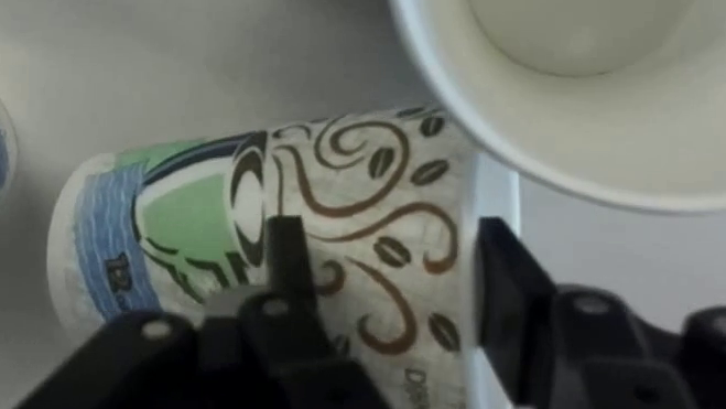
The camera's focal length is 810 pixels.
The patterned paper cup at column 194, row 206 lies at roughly 0.192 m from the camera.
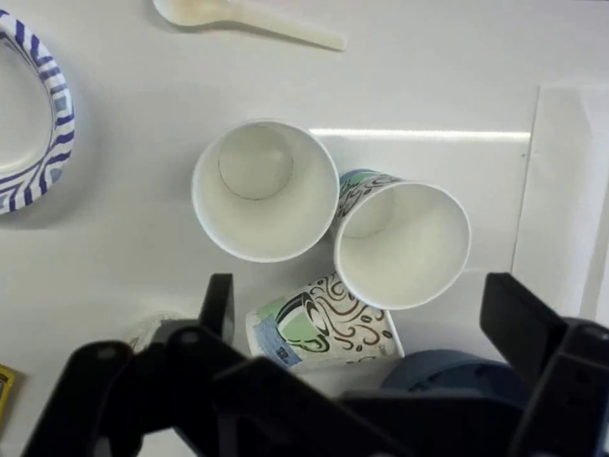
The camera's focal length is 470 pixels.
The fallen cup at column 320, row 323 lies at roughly 0.368 m from the camera.
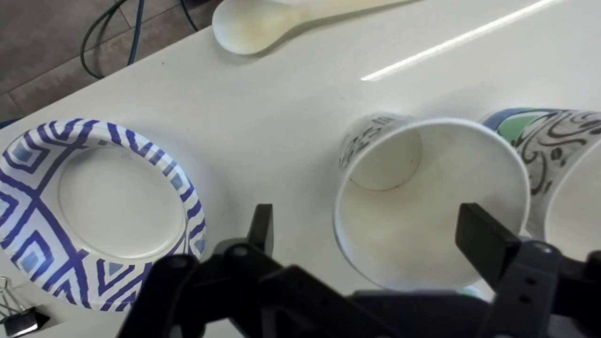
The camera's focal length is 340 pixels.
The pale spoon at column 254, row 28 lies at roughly 0.227 m from the camera.
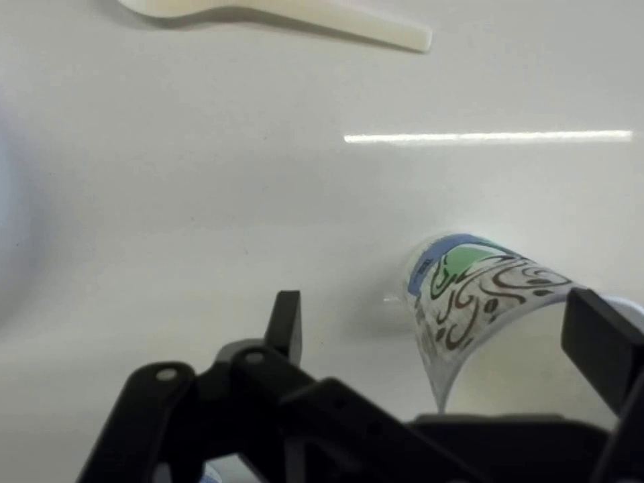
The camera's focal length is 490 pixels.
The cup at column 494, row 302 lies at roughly 0.172 m from the camera.
